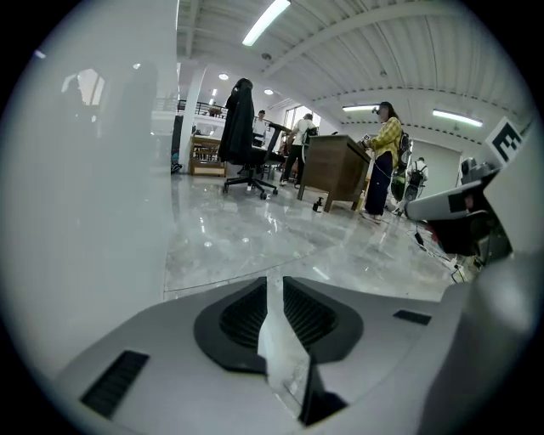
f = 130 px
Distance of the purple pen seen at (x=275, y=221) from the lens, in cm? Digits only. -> Not in the image.
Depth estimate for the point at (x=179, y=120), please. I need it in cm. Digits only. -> 213
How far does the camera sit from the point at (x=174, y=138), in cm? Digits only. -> 224
